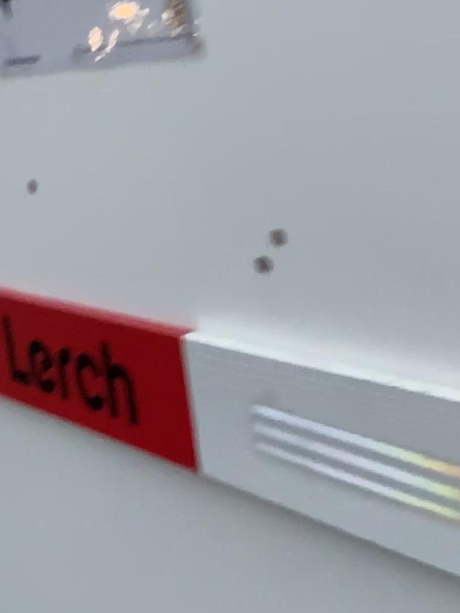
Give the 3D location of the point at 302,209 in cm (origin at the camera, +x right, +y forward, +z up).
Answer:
(6, 101, 8)

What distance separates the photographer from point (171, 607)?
1364 millimetres

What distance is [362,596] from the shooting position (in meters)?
1.09

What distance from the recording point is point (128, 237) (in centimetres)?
124

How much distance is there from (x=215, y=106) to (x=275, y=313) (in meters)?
0.20

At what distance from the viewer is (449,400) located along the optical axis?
90cm

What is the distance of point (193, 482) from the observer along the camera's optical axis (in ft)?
4.06

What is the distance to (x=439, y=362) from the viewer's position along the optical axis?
3.04 feet

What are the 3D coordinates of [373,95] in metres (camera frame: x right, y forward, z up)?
(0.11, 0.91, 0.16)

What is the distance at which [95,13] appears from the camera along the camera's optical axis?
47.4 inches

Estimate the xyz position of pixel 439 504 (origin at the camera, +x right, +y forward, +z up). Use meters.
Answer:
(0.16, 0.94, -0.15)

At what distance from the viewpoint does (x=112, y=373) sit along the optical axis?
1.32 m

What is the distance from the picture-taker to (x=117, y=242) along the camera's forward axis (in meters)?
1.27
